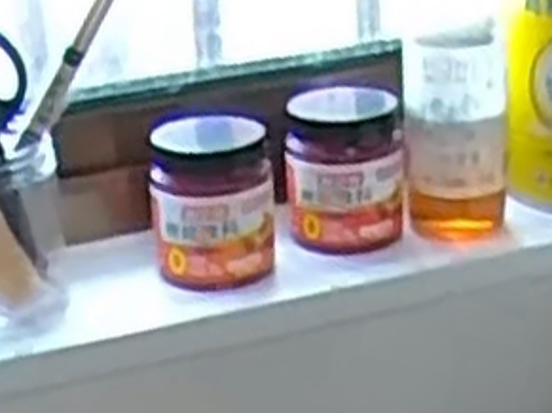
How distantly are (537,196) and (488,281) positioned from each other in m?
0.081

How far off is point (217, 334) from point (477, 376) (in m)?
0.167

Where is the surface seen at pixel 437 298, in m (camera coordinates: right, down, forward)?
(0.089, 0.051, 0.777)

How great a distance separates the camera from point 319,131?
78.0 centimetres

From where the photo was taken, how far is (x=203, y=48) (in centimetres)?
89.1

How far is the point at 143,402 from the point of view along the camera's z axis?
2.389 feet

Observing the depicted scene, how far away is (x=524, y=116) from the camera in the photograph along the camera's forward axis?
0.844 meters

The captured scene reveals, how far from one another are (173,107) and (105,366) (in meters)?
0.190

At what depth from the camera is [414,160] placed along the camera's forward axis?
2.644ft

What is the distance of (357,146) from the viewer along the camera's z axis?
2.573 feet

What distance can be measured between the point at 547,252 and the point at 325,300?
0.457 ft

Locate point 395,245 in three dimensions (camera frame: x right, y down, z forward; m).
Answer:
(0.069, 0.023, 0.812)

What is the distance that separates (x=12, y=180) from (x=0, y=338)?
0.288ft

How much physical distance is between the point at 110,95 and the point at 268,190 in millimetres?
138

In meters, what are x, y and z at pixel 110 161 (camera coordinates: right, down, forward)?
(-0.103, -0.028, 0.855)

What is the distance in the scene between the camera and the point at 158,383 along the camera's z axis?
28.63 inches

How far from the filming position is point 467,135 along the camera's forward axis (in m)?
0.790

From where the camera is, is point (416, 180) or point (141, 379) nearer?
point (141, 379)

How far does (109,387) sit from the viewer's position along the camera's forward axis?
2.359 feet
